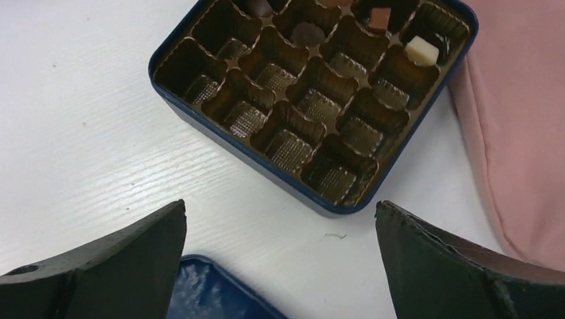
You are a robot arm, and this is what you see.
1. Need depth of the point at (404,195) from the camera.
27.2 centimetres.
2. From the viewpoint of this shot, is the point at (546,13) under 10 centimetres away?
No.
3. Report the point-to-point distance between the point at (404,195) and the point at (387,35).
12.6 centimetres.
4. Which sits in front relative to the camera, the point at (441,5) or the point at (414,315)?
The point at (414,315).
